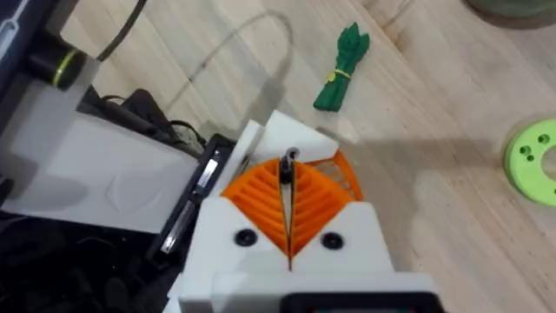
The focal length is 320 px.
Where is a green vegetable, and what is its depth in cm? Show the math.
Pixel: (341, 68)
Edges: (321, 110), (359, 31)
Span in pixels = sqrt((359 - 321)^2 + (110 - 31)^2) = 88 px
Actual span: about 9.6 cm
Distance = focal length * actual span / span in pixels = 320 * 9.6 / 88 = 34.9 cm
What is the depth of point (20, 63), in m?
0.125
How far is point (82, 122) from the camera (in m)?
0.162
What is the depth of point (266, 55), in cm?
40.3
